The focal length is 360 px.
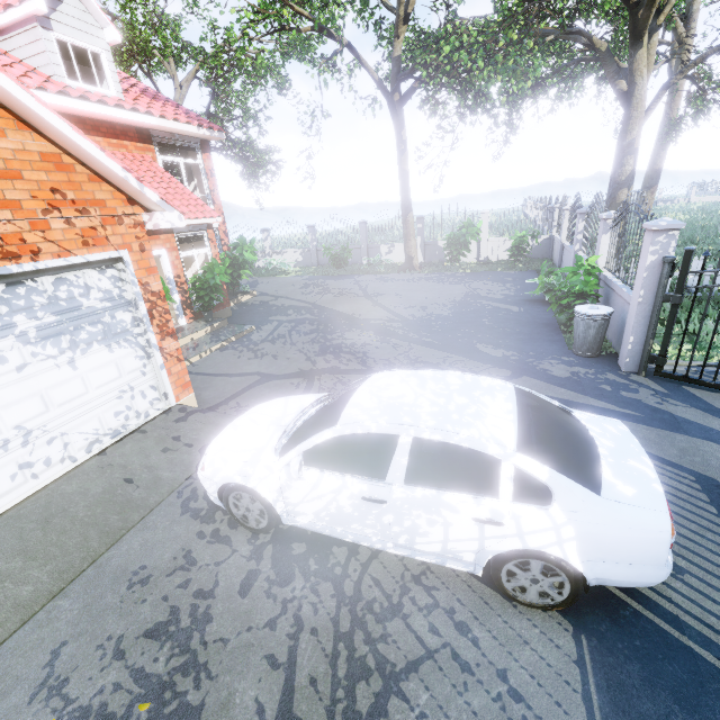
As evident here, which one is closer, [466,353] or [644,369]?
[644,369]

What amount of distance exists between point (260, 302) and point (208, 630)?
12930 millimetres

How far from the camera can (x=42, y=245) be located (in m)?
4.24

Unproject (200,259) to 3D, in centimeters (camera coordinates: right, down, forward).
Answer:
(-551, -349, 1247)

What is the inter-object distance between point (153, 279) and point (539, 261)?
1721 centimetres

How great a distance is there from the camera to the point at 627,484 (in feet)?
9.03

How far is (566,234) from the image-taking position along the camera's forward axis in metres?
14.4

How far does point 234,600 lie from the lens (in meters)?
3.25

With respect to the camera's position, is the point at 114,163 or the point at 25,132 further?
the point at 114,163

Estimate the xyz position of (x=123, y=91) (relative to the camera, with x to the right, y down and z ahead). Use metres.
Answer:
(-7.61, -8.62, 11.56)

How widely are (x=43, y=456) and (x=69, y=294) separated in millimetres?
2061

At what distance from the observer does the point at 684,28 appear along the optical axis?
2428cm

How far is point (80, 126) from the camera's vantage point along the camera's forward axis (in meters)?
9.93

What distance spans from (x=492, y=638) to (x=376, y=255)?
1823 centimetres

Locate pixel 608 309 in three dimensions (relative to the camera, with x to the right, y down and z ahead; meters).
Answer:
(4.80, -0.97, 6.96)

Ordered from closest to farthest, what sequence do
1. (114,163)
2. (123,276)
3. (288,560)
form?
(288,560)
(114,163)
(123,276)

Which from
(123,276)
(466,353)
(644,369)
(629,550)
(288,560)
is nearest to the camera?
(629,550)

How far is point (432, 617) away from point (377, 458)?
159 centimetres

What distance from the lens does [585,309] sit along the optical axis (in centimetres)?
708

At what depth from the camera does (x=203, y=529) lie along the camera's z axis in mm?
4031

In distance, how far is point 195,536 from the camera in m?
3.95

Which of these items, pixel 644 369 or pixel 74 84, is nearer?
pixel 644 369

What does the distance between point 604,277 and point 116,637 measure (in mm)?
10495
